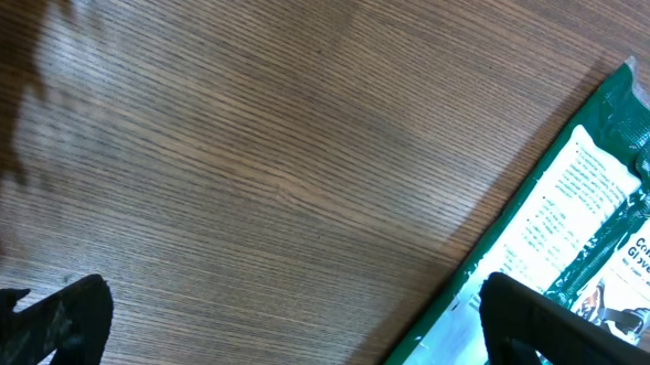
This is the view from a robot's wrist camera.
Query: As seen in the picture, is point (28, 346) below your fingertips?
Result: Yes.
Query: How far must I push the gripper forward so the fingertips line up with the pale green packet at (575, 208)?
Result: Approximately 10.2 cm.
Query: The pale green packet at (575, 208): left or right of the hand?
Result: Right.
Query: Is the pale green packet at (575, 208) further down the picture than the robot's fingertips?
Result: No.
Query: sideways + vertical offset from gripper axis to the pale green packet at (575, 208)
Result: 16.0 cm right and 3.9 cm down.
